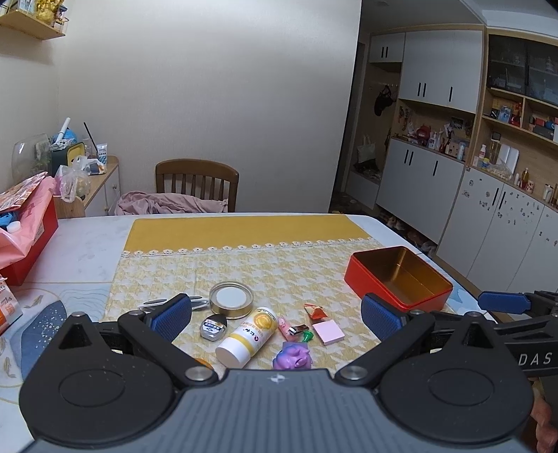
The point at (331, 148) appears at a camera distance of 5.2 feet.
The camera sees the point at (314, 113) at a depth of 4.7 feet.
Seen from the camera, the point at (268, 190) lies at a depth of 5.1 feet.
